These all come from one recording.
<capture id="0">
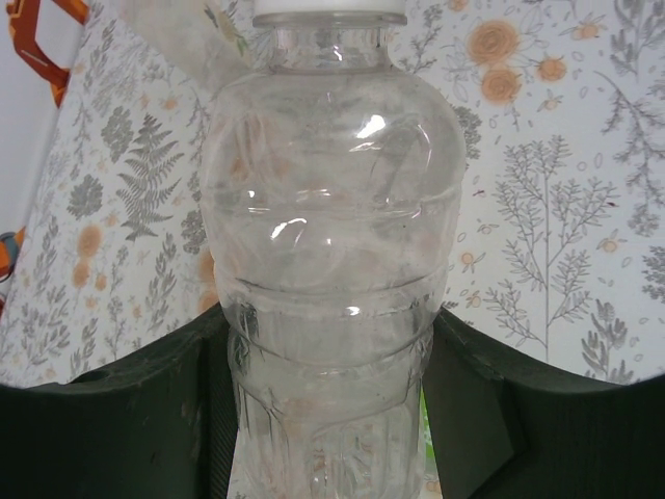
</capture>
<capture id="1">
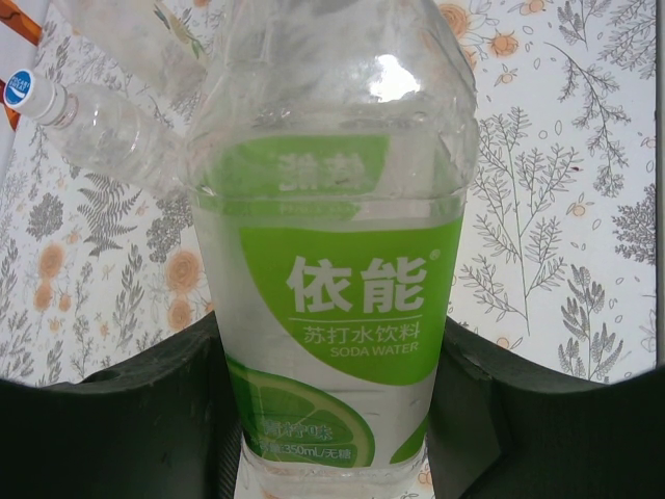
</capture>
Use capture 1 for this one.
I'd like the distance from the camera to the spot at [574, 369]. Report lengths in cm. 26.5
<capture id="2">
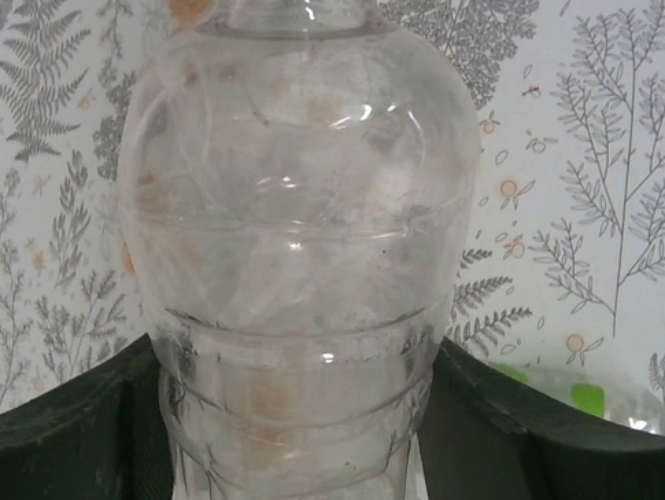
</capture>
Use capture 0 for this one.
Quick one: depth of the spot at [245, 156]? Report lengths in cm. 8.6
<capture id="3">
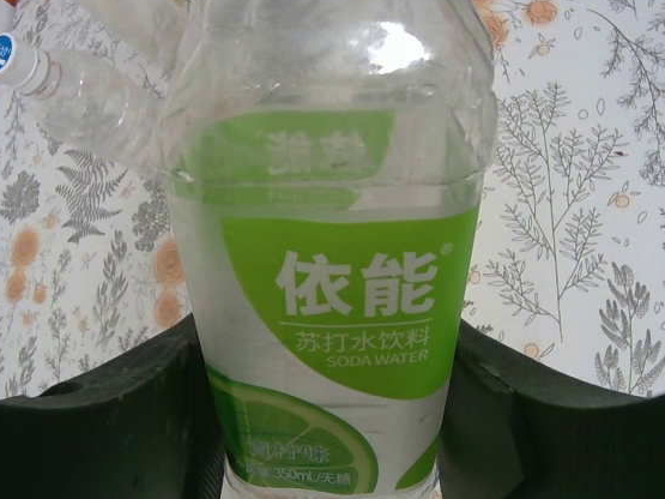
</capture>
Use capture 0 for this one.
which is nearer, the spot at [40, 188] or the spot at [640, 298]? spot at [640, 298]
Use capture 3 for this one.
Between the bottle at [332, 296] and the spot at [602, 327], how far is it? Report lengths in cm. 26.0
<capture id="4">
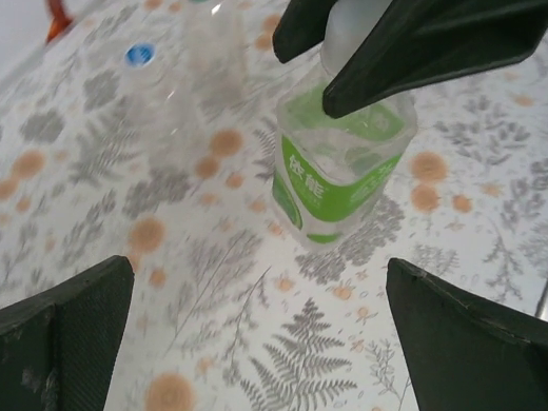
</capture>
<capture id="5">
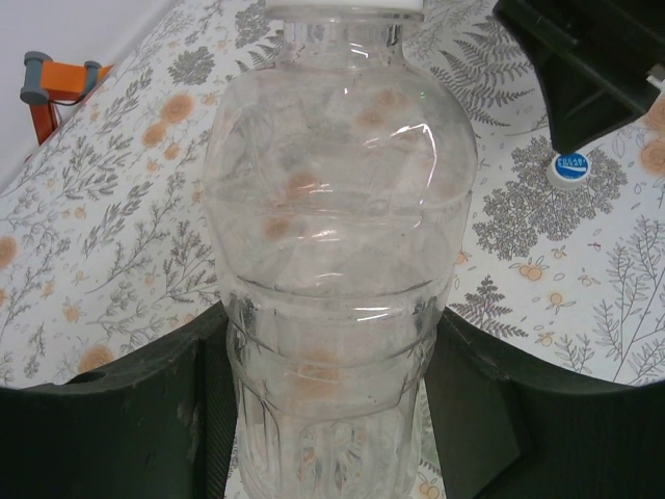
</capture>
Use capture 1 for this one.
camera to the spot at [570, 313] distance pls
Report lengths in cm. 27.2
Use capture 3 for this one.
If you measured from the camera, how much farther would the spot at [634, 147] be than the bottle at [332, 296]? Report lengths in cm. 21.3
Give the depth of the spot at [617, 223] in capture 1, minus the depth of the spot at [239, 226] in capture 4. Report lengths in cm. -18.1
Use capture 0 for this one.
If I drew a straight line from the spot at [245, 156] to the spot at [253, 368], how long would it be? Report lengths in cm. 4.8
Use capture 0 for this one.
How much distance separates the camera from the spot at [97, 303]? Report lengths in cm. 47.0
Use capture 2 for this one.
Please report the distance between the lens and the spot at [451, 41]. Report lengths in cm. 31.5
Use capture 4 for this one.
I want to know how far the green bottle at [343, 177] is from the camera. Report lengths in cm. 19.6
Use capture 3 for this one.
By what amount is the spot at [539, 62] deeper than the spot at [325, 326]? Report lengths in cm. 24.1
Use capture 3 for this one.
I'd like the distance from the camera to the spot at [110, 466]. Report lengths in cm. 6.1
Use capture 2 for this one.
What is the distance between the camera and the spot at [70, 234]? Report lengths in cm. 39.7
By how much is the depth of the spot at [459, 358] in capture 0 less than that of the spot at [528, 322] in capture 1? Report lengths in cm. 18.9
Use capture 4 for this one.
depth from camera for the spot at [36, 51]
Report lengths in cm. 61.7
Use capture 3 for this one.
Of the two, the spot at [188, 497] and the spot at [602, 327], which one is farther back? spot at [602, 327]
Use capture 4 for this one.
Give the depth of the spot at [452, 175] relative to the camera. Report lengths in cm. 47.0
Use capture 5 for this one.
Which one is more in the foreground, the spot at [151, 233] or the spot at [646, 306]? spot at [646, 306]
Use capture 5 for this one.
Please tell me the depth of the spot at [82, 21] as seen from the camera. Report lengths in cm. 50.2
